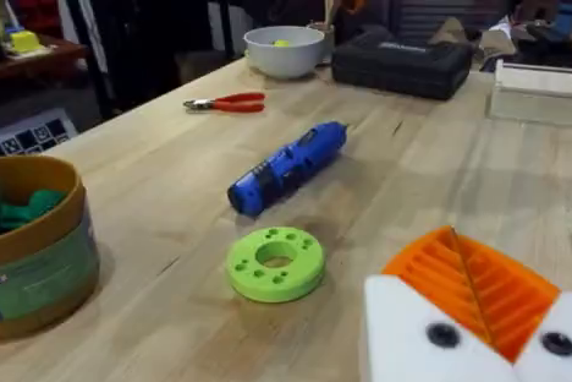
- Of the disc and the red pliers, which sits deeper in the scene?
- The red pliers.
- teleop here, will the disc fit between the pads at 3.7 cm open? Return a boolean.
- False
